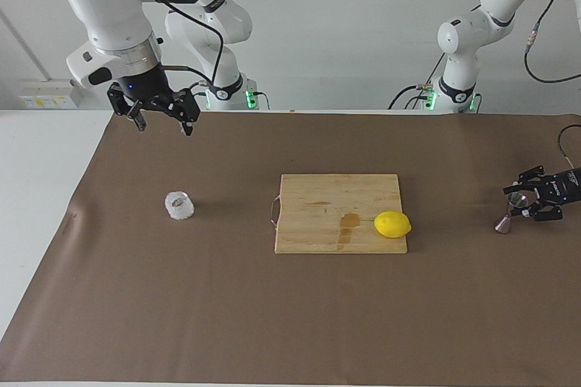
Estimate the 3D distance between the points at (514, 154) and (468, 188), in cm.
20.6
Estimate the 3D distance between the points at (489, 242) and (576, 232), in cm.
24.1
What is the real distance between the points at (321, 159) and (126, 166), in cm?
56.7
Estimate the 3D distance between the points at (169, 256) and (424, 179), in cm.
71.5
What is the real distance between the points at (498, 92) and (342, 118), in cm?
116.2
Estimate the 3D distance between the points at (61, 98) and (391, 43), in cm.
164.5
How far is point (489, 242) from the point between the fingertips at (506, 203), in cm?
11.3
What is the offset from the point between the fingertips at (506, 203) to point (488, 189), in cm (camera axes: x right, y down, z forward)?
1.1, -3.2, 13.7
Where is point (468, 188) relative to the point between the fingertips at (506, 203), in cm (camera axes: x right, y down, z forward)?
-4.3, -3.5, 14.0
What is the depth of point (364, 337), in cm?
83.9
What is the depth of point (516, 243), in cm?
97.6
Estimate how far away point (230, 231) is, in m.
0.99
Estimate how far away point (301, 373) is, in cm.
79.3
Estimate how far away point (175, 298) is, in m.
0.88
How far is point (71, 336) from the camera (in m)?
0.83
